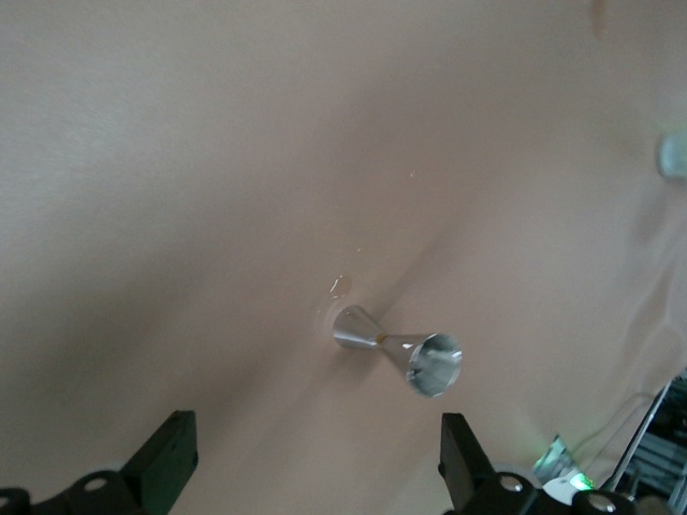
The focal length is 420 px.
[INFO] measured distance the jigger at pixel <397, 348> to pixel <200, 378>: 155 mm.
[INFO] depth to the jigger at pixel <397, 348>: 326 mm.
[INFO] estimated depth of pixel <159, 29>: 277 mm.
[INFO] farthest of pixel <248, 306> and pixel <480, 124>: Pixel <480, 124>.
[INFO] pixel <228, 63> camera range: 303 mm.
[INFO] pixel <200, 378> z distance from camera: 320 mm.
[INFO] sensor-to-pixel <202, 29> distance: 290 mm.
